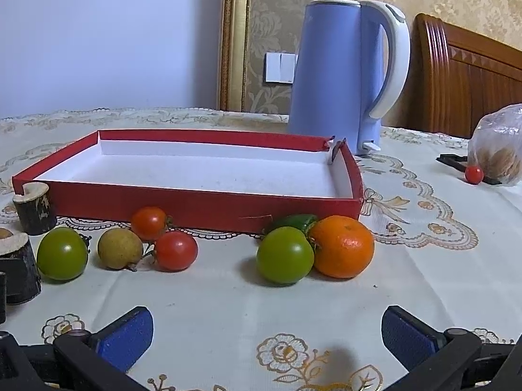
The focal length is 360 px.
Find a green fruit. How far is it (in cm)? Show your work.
Position in the image: (286, 254)
Edges: (258, 270), (308, 242)
Size in pixels = √((308 − 258)² + (270 − 242)²) = 57 px
Real size ≈ 3.4 cm
Depth = focal length × real size ÷ size in pixels = 360 × 3.4 ÷ 57 = 21.5 cm
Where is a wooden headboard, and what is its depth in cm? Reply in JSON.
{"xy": [471, 74], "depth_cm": 99.5}
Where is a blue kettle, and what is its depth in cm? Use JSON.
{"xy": [342, 95], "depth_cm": 46.4}
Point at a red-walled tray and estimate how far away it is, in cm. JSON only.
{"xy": [230, 181], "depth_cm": 36.5}
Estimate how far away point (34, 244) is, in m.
0.238
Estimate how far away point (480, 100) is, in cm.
102.8
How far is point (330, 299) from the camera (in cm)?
20.7
